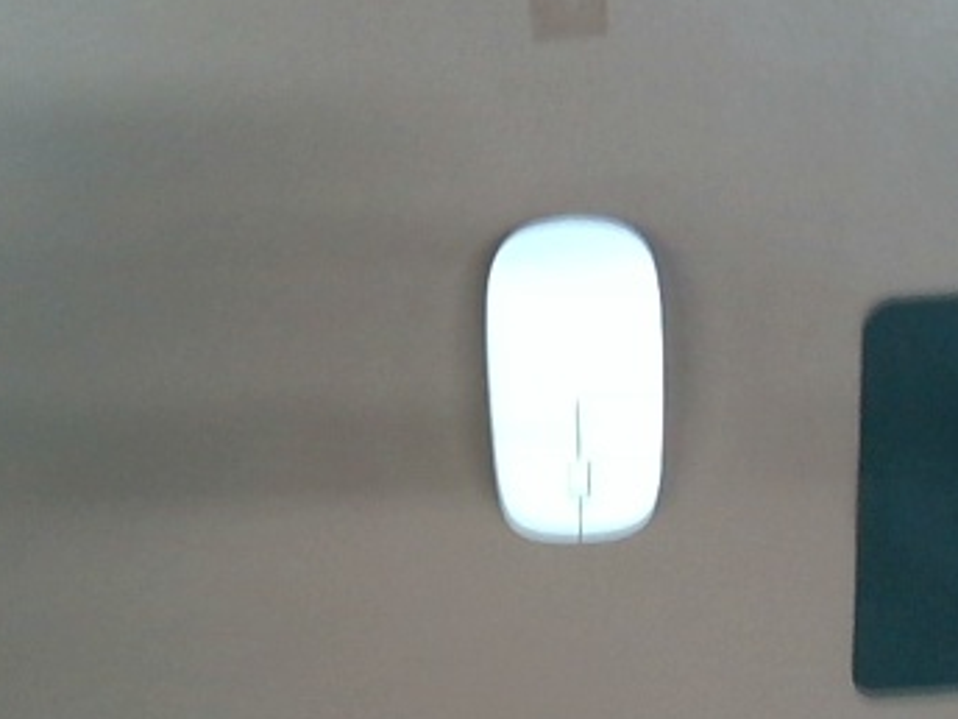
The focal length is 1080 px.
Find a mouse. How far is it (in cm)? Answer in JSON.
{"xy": [575, 377], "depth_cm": 36.7}
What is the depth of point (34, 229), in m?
0.362
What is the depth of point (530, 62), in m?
0.348
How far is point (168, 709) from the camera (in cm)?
42.8
